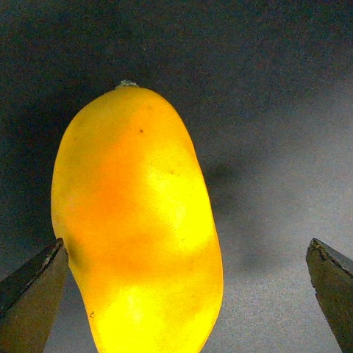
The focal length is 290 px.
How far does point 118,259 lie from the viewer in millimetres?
92

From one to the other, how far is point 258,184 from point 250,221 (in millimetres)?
19

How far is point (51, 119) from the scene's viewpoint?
0.141 m

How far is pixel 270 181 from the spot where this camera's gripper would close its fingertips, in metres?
0.067

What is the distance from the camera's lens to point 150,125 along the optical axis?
98mm

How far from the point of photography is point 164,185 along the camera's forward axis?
0.093 metres

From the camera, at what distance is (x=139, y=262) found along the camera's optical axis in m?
0.092

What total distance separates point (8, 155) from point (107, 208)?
0.080m

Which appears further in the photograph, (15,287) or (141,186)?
(141,186)

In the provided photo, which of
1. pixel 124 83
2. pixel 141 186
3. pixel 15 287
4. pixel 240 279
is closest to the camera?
pixel 15 287

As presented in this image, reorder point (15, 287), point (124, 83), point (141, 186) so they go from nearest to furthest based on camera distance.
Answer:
point (15, 287)
point (141, 186)
point (124, 83)

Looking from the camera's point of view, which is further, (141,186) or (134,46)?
(134,46)

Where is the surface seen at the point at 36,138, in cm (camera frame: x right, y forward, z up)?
(-6.9, 14.1, 1.9)

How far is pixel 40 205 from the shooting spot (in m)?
0.142

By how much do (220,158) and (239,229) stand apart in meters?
0.036

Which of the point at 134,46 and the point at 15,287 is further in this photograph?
the point at 134,46

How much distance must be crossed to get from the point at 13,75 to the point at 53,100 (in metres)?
0.023

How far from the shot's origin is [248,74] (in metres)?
0.142

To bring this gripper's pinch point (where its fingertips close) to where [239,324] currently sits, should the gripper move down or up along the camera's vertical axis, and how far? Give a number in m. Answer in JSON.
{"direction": "down", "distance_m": 0.050}

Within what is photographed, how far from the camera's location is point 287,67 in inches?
5.64

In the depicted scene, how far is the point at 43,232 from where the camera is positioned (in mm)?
143

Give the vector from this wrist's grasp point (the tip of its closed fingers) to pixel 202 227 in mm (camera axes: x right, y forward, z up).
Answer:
(7, -2, 7)

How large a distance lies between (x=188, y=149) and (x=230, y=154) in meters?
0.043

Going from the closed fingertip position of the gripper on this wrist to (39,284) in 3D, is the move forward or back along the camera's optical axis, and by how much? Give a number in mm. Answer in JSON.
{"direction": "back", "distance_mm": 24}

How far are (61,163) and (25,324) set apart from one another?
0.052 meters

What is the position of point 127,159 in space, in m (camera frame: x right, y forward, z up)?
(-0.016, 0.093, 0.005)

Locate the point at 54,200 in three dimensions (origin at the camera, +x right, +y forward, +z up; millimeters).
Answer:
(-44, 102, -9)
